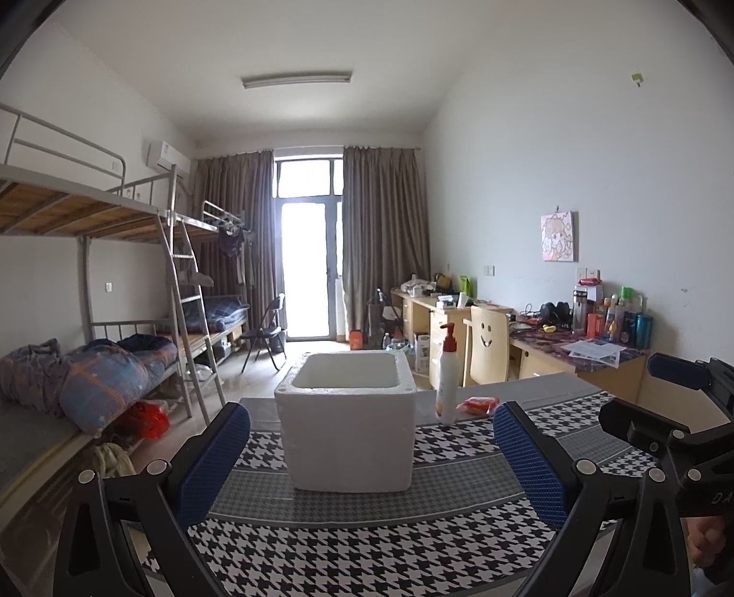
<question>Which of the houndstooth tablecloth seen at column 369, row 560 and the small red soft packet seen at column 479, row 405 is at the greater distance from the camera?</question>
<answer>the small red soft packet</answer>
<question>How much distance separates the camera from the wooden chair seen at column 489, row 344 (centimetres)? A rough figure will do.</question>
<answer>about 134 centimetres</answer>
